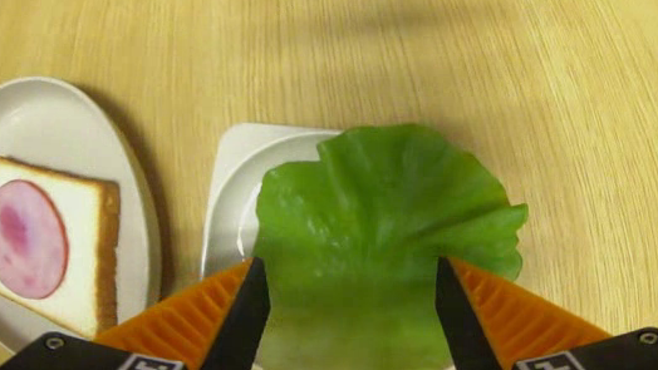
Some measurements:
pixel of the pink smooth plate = Not in frame.
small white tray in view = YES.
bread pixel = (92, 237)
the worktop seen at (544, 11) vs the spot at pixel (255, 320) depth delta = 0.059m.
